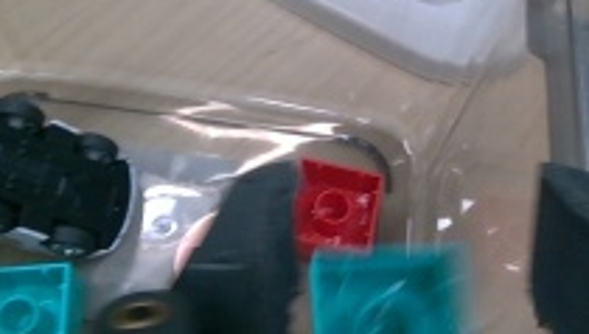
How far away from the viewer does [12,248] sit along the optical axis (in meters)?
0.235

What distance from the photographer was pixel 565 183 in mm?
91

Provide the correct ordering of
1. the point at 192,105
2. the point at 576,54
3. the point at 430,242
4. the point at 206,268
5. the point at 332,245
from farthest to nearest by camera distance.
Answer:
the point at 192,105 > the point at 430,242 > the point at 332,245 > the point at 576,54 > the point at 206,268

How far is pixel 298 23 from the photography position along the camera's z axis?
0.293 metres

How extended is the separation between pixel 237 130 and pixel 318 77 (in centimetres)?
4.6

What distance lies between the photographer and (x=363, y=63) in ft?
0.928

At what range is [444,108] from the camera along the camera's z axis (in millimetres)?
272

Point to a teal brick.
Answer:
[388,326]

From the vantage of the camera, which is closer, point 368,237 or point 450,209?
point 368,237

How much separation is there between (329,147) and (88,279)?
0.107 meters

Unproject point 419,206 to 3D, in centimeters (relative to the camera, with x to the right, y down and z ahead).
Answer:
(5.2, 1.6, 24.9)

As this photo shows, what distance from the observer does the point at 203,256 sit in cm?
8.0

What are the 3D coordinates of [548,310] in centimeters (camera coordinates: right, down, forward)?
(4.0, 2.2, 9.1)

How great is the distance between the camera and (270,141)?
26.2 cm

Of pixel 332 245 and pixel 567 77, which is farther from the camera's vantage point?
pixel 332 245

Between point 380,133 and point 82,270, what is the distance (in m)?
0.131

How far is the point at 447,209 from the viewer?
0.815 feet

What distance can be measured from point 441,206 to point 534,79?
0.340 ft
